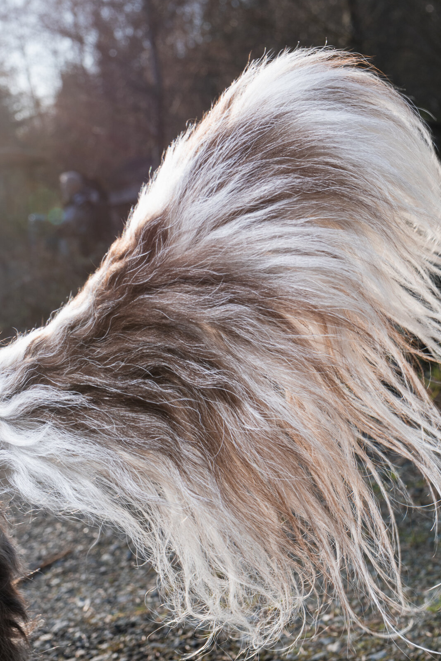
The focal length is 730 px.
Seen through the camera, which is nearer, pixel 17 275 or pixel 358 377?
pixel 358 377

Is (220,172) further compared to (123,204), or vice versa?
(123,204)

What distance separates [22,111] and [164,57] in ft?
48.7

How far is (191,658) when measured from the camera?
2816mm

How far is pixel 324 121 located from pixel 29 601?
286cm

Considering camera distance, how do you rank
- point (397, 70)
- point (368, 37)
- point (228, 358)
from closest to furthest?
point (228, 358), point (368, 37), point (397, 70)

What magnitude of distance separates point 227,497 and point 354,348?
1.32ft

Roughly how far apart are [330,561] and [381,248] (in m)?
0.66

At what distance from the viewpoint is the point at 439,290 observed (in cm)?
165

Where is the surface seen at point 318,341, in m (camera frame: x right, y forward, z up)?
(0.19, 1.46, -0.02)

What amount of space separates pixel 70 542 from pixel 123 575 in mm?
655

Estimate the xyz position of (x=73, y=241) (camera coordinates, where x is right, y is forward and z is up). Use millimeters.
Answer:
(-2382, 11784, 1439)

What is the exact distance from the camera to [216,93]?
42.7ft

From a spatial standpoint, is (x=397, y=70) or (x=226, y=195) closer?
(x=226, y=195)

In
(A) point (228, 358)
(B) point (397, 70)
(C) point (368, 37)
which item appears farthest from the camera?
(B) point (397, 70)

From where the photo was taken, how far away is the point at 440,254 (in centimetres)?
168

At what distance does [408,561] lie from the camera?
3.34 meters

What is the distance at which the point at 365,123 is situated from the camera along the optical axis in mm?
1487

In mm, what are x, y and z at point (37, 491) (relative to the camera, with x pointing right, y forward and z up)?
(-358, 1398, -314)

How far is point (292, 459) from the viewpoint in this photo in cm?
146

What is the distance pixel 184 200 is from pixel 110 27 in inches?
423

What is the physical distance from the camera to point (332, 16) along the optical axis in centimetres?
1008

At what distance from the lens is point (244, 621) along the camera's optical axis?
1.50 metres
